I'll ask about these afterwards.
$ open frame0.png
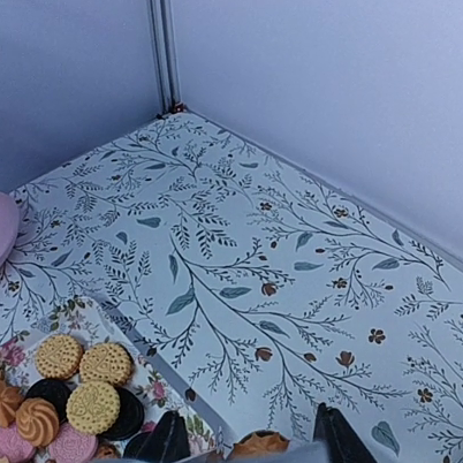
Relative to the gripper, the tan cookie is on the left.
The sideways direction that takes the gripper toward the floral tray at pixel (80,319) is left.
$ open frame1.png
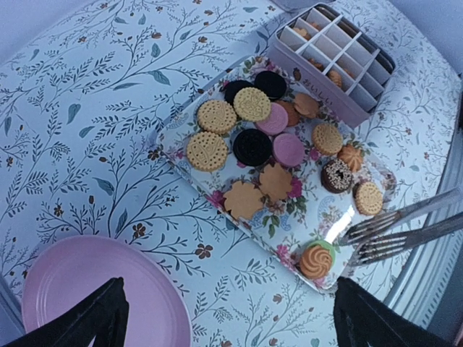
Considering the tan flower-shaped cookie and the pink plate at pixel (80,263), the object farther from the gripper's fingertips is the pink plate.
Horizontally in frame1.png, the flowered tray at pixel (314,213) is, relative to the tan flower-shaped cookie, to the right.
